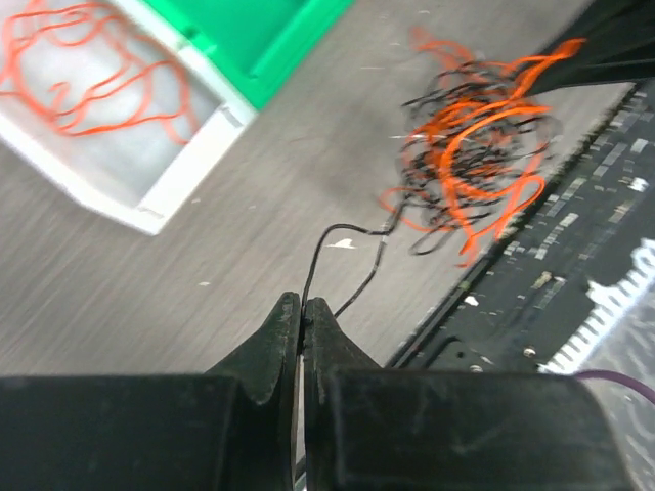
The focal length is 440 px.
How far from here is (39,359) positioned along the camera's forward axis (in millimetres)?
360

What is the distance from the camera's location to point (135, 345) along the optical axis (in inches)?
14.50

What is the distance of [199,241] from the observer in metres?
0.362

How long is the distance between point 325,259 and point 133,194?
16.5 cm

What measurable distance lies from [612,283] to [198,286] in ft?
1.203

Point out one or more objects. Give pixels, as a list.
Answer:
- thin black cable (313, 257)

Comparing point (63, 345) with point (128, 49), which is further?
point (63, 345)

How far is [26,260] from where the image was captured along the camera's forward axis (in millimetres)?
348

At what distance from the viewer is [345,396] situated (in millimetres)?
35

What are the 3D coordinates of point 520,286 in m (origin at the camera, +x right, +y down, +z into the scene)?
(0.171, 0.037, 0.399)

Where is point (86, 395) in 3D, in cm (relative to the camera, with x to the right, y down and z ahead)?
(-1.8, 1.1, 3.3)

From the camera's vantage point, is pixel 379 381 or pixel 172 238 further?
pixel 172 238

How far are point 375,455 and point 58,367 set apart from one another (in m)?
0.415

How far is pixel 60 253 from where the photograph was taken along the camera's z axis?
350mm

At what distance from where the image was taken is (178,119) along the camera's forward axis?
0.343 metres

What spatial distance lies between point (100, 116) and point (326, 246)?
0.679 feet

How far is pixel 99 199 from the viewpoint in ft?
0.922

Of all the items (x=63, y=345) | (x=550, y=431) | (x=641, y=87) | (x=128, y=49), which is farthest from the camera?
(x=641, y=87)
